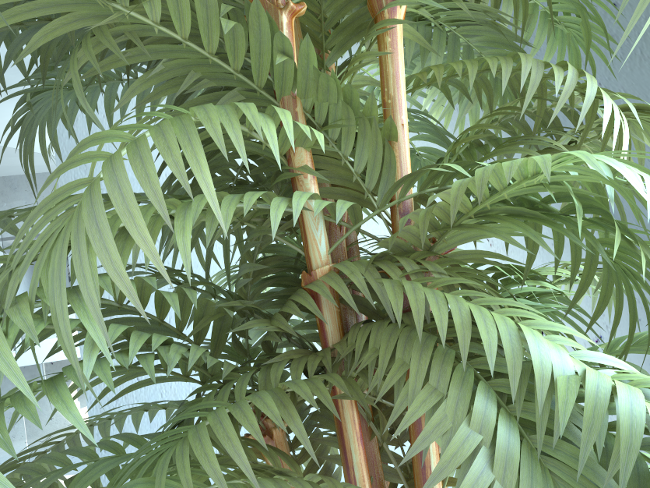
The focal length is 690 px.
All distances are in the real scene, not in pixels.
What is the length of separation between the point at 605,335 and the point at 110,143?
1439 mm

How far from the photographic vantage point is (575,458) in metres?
0.44

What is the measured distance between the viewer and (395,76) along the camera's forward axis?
2.18ft

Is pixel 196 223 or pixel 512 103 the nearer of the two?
pixel 196 223

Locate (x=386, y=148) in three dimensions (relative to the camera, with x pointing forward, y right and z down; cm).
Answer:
(64, 6, -9)

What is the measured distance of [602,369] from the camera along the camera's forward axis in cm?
49

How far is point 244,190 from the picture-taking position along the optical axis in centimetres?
81

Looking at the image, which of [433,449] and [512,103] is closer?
[433,449]

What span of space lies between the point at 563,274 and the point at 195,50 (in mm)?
476

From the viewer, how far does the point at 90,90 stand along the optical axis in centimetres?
89

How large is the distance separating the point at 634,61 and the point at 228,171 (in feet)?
3.46

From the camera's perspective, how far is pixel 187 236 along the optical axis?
0.53 meters

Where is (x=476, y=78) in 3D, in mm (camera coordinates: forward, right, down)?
(767, 166, -181)

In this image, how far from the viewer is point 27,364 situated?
5.25 ft

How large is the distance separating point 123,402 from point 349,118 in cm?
122

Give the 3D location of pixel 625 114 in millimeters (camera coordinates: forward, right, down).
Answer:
(782, 334, -144)

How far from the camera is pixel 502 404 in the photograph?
47 cm

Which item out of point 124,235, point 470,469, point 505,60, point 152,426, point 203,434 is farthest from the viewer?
point 152,426

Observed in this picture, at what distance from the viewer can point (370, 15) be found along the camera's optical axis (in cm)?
73

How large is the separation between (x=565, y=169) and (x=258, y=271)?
340mm

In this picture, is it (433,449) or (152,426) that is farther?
(152,426)

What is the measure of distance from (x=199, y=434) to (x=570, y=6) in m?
0.68

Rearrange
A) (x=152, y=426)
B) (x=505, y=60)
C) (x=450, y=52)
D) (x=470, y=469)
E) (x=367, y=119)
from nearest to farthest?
(x=470, y=469), (x=367, y=119), (x=505, y=60), (x=450, y=52), (x=152, y=426)
